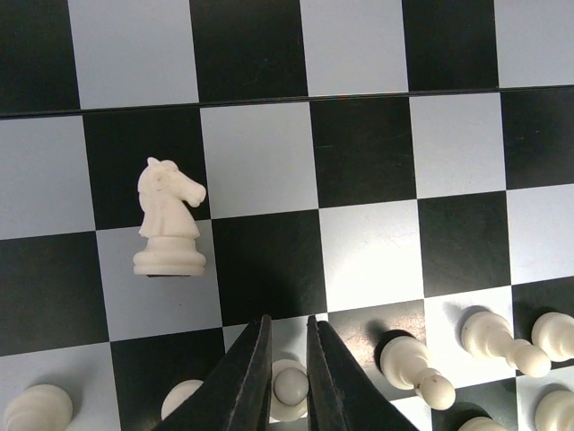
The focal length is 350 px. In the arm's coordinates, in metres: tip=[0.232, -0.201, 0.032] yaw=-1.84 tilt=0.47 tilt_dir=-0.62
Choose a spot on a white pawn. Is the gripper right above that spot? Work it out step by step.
White pawn: pixel (291, 388)
Going straight down, the gripper lands at: (285, 328)
Gap right in the image ≈ 0.001 m
Gap up in the image ≈ -0.013 m
Image right, in the arm's axes = (cos(yaw), sin(yaw)) = (cos(-1.84), sin(-1.84)) = (-0.266, -0.964)
Image up, in the arm's axes = (-sin(yaw), cos(yaw)) = (0.964, -0.266)
Move = gap right * image right + gap up * image up = 0.001 * (-0.266, -0.964) + (-0.013) * (0.964, -0.266) = (-0.013, 0.002) m
Goal = tip + move = (0.232, -0.201) + (-0.013, 0.002) = (0.219, -0.199) m
Length of the move = sqrt((-0.013)^2 + 0.002^2) = 0.013 m
Lined up (within 0.02 m)? 0.013 < 0.02, so yes
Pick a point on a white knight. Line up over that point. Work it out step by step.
White knight: pixel (169, 220)
Going straight down, the gripper lands at: (285, 328)
Gap right in the image ≈ -0.032 m
Gap up in the image ≈ 0.033 m
Image right, in the arm's axes = (cos(yaw), sin(yaw)) = (cos(-1.84), sin(-1.84)) = (-0.266, -0.964)
Image up, in the arm's axes = (-sin(yaw), cos(yaw)) = (0.964, -0.266)
Move = gap right * image right + gap up * image up = -0.032 * (-0.266, -0.964) + 0.033 * (0.964, -0.266) = (0.040, 0.022) m
Goal = tip + move = (0.232, -0.201) + (0.040, 0.022) = (0.272, -0.179) m
Length of the move = sqrt(0.040^2 + 0.022^2) = 0.046 m
Already lined up (within 0.02 m)? 0.046 >= 0.02, so no
